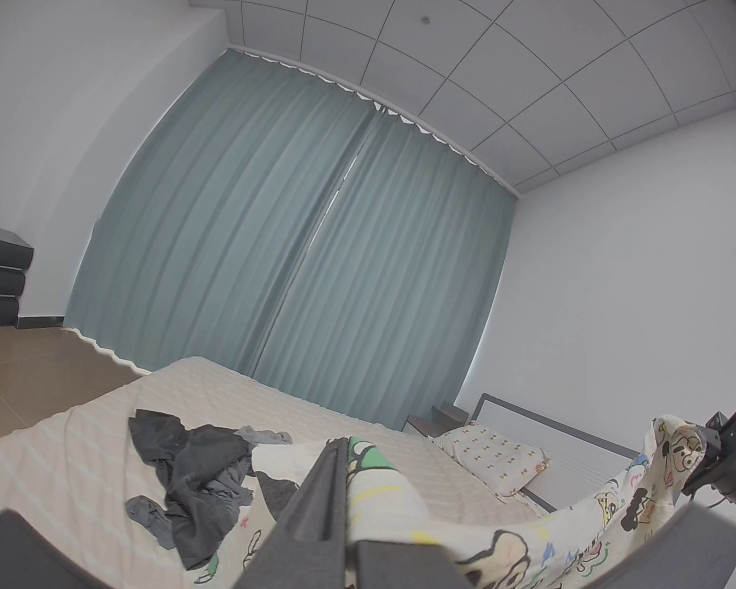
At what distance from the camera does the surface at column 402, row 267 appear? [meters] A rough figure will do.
1.91 meters

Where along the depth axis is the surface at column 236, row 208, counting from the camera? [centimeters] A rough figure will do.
157 centimeters

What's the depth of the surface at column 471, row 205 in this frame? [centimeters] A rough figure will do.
217 centimeters

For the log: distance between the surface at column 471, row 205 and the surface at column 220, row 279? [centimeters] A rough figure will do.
219 centimeters

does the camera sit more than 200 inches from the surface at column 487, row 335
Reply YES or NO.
NO

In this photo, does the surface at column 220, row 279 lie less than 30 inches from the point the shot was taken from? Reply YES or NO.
NO

